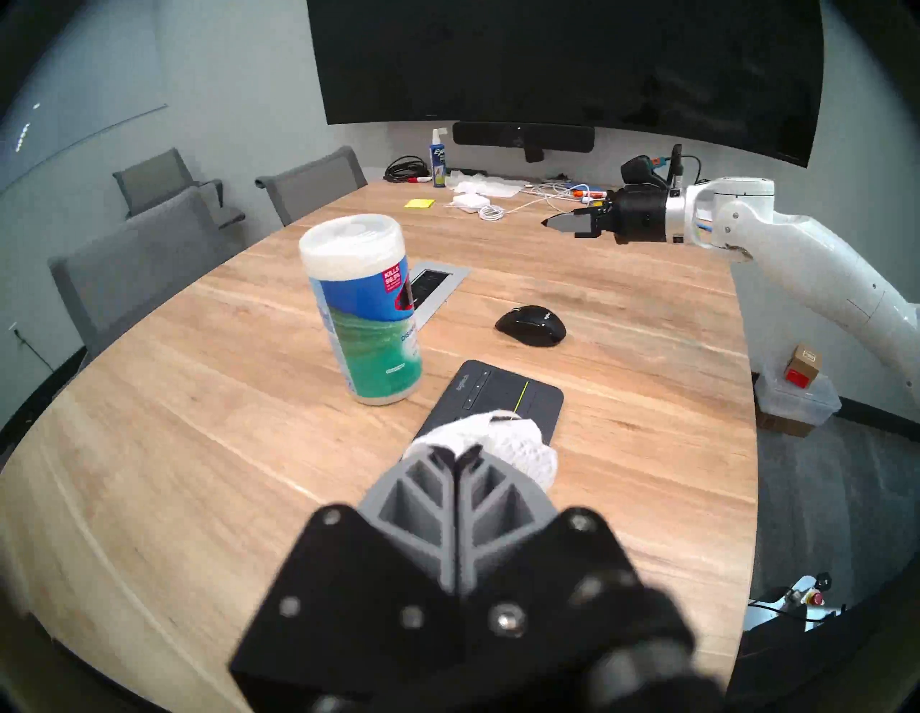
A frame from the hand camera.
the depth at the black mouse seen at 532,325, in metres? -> 0.512
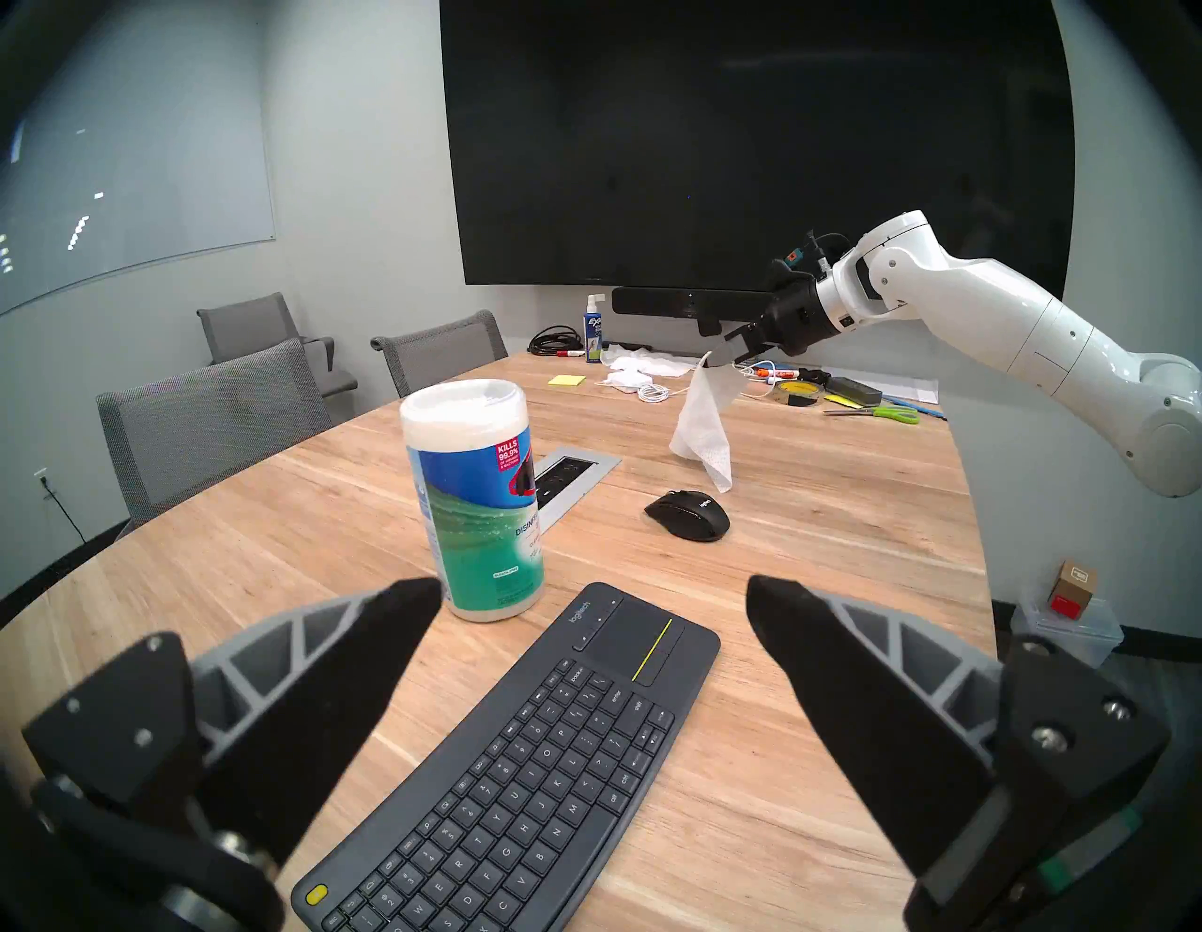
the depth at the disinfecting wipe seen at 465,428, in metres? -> 0.346
